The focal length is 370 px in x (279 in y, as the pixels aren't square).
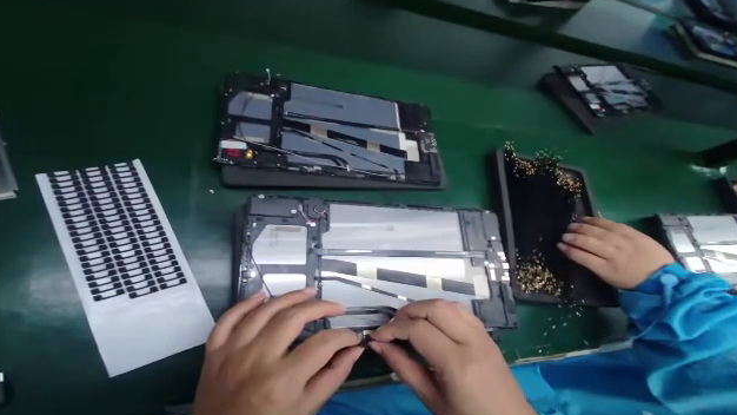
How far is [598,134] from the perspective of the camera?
0.629 meters

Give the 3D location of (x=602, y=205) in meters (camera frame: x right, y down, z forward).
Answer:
(0.345, -0.004, 0.545)

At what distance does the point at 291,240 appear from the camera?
11.90 inches

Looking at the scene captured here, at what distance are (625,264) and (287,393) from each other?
0.374 m

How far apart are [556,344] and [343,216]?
0.968ft

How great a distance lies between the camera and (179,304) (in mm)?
295

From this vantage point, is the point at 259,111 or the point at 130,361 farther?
the point at 259,111

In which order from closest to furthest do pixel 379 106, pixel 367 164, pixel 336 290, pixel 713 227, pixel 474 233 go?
pixel 336 290 < pixel 474 233 < pixel 367 164 < pixel 379 106 < pixel 713 227

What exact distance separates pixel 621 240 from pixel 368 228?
284 millimetres

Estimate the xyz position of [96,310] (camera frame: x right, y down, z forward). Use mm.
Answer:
(-200, 101, 274)

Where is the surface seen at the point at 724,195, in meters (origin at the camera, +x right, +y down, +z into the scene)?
(0.654, -0.029, 0.673)

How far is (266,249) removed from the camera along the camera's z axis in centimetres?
29.3

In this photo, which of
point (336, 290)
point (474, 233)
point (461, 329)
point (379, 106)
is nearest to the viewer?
point (461, 329)

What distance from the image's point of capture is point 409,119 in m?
0.454

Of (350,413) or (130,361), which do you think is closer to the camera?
(130,361)

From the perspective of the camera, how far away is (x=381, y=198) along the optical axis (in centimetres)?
39.8

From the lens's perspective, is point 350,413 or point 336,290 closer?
point 336,290

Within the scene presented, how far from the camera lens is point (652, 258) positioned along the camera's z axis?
0.394m

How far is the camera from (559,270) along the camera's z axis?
43.4cm

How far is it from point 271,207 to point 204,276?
0.098 meters

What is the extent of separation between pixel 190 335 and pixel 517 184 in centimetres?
40.9

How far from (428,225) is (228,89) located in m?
0.278

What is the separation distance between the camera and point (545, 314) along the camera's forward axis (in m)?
0.394
